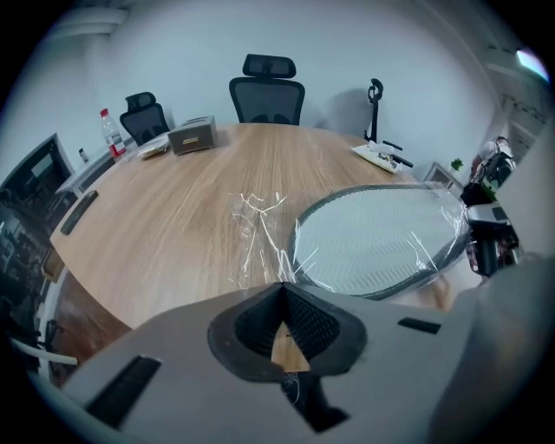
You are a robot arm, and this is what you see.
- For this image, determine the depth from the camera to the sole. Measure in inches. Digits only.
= 5.8
